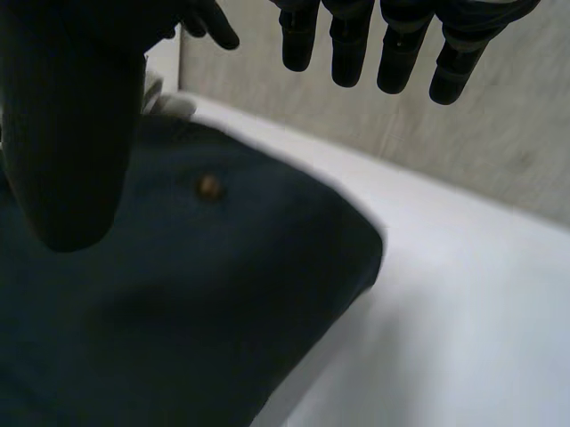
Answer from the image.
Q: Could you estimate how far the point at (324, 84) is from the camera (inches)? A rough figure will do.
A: I'd estimate 26 inches.
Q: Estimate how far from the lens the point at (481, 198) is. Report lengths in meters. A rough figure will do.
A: It's roughly 0.55 meters from the lens.
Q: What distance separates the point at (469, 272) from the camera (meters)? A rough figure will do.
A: Roughly 0.32 meters from the viewpoint.
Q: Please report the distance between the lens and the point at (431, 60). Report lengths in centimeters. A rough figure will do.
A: Estimated at 54 centimeters.
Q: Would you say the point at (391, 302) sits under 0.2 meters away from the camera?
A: No.
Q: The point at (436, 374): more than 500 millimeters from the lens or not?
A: No.
